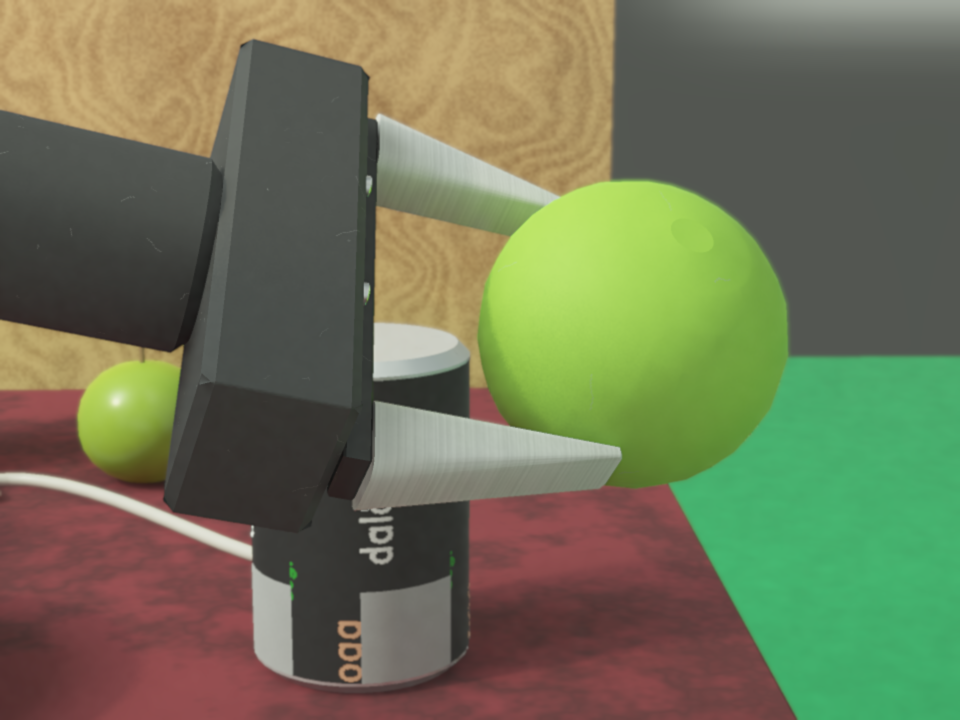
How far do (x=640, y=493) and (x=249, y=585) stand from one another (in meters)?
0.20

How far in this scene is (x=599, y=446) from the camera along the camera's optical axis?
327 millimetres

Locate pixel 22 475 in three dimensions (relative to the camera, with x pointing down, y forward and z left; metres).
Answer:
(0.054, 0.707, 0.216)

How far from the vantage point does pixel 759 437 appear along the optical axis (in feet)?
13.58

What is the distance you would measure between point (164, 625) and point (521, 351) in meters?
0.26

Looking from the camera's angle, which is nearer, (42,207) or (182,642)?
(42,207)

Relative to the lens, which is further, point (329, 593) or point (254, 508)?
point (329, 593)

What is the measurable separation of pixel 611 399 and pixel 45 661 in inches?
10.78

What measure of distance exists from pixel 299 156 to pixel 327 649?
0.20 meters

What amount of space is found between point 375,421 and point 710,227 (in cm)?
9.0

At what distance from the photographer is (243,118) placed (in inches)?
13.16

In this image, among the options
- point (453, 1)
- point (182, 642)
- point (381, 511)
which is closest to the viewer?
point (381, 511)

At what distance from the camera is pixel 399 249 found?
1032 mm

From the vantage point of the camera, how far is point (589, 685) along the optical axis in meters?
0.49

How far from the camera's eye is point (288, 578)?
0.48 metres

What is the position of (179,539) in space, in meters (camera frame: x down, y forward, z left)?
(0.076, 0.635, 0.127)

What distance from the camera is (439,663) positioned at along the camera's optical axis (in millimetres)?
494

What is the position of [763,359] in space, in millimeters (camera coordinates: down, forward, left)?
(0, 332, -63)

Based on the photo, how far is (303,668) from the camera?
0.48 m

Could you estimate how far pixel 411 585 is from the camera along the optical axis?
1.577 ft

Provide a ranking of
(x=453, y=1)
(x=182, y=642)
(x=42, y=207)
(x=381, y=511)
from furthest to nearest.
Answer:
(x=453, y=1), (x=182, y=642), (x=381, y=511), (x=42, y=207)

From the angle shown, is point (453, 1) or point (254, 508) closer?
point (254, 508)

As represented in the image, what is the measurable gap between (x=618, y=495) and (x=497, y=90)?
1.316ft
